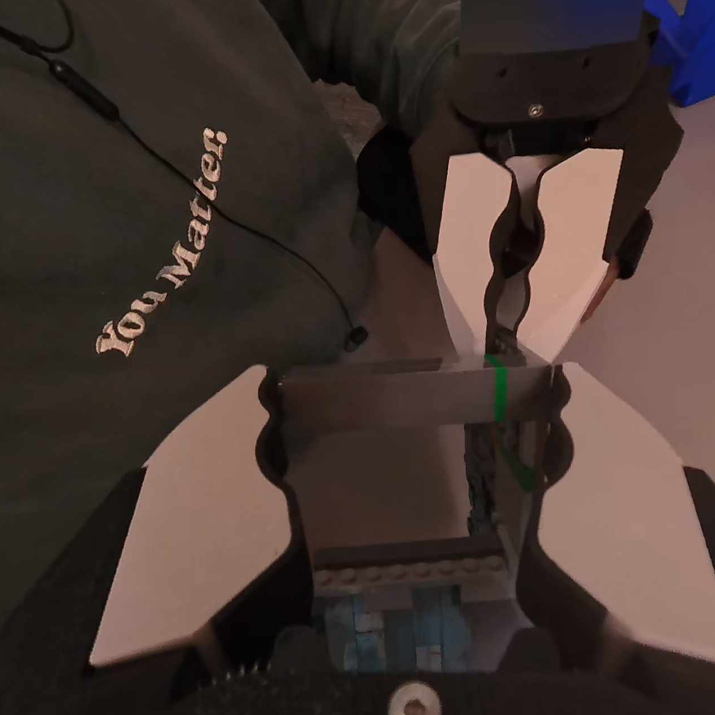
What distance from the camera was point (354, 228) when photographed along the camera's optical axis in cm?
34.4

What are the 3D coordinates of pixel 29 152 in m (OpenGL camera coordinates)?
(-0.122, 0.077, -0.199)

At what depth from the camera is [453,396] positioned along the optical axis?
12.3 centimetres

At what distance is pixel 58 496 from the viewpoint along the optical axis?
21.2cm

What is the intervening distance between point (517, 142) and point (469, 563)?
16.1 cm

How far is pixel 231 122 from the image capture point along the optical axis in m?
0.261

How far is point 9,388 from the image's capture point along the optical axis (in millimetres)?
202

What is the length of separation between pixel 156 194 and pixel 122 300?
0.172 ft

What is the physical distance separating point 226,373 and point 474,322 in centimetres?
15.2

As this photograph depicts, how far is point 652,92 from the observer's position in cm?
15.5

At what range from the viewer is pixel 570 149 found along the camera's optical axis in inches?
6.89

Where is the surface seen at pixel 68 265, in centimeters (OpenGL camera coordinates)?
(-11.6, 3.6, -21.0)

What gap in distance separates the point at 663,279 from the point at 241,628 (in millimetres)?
331

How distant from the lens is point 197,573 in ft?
0.228

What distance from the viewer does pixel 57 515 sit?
0.696 feet

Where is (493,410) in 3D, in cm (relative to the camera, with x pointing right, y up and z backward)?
(4.0, -1.6, -12.3)

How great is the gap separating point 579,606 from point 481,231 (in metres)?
0.139
